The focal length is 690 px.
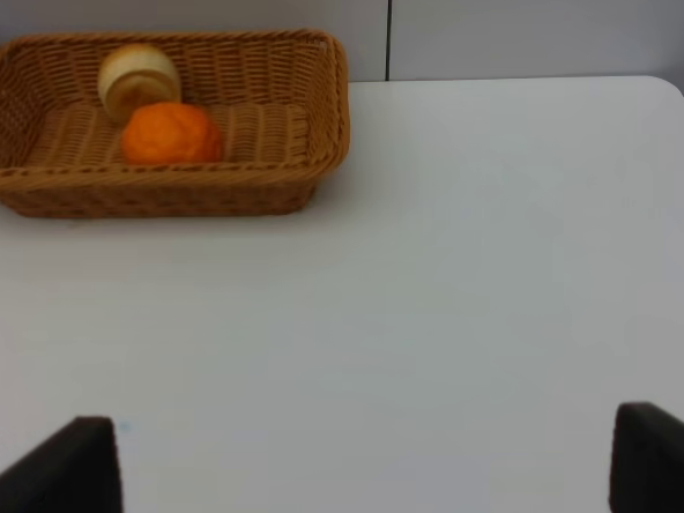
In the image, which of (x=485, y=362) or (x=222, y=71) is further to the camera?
(x=222, y=71)

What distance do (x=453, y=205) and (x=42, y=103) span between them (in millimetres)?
371

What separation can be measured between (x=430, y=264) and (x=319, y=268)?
0.08m

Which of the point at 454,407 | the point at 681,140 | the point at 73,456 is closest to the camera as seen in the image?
the point at 73,456

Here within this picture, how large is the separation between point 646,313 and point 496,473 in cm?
16.5

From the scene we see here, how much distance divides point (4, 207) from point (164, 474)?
282 mm

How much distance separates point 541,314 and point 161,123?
29.6 cm

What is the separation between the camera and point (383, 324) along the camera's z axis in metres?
0.47

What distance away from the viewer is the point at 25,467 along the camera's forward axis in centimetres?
9.7

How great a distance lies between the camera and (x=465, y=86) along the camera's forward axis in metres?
0.67

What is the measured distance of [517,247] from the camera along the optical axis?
0.52 meters

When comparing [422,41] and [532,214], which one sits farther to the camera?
[422,41]

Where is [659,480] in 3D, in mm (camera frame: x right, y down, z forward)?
(46, 33, 102)

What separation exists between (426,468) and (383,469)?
0.03 m

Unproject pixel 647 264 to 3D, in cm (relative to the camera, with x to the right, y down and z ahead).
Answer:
(22.0, 0.6, 50.7)

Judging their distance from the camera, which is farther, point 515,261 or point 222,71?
point 222,71

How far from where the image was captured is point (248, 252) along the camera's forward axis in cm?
52.1

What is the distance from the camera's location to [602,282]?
0.50 metres

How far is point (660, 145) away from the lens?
600 mm

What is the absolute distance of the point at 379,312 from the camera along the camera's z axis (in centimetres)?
48.0

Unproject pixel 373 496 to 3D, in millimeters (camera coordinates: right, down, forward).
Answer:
(18, 134, 389)

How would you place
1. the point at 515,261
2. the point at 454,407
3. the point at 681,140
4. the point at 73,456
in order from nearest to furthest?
the point at 73,456 < the point at 454,407 < the point at 515,261 < the point at 681,140

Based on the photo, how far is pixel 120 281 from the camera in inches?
19.82
